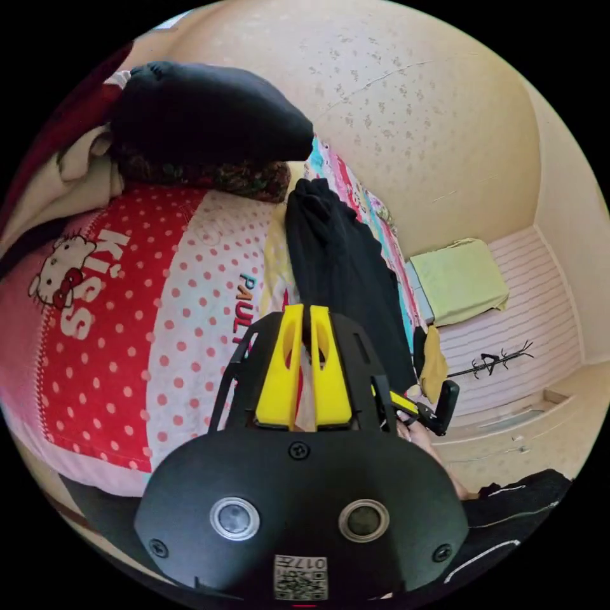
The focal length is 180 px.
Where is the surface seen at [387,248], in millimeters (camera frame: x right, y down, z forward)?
(550, -434, 1133)

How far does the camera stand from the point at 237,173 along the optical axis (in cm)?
21.5

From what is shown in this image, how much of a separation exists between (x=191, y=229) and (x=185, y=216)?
23 mm

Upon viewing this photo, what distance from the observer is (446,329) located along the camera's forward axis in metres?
2.185

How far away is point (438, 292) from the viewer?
1.969 meters

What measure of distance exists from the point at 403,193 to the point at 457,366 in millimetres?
2351

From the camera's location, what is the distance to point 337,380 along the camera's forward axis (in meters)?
0.076

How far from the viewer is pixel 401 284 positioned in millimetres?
1076

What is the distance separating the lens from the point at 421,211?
1.586 meters

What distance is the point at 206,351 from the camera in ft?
0.522

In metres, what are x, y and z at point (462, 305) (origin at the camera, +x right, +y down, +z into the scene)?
(1.933, -0.078, 1.747)

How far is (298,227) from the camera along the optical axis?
12.84 inches

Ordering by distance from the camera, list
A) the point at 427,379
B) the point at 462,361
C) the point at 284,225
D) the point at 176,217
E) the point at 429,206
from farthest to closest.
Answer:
the point at 462,361, the point at 429,206, the point at 427,379, the point at 284,225, the point at 176,217

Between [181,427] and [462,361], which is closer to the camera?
[181,427]

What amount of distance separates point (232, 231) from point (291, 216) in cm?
14.3

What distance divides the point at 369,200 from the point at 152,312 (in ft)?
5.683

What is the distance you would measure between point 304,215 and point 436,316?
2.273 meters

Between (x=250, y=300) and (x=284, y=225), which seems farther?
(x=284, y=225)

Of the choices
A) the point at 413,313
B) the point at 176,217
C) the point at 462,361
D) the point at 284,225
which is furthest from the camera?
the point at 462,361

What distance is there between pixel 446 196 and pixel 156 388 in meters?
2.413

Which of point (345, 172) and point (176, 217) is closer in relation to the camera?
point (176, 217)

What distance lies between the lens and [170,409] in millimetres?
115

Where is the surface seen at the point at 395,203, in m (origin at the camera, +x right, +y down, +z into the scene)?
(0.912, -1.125, 1.542)
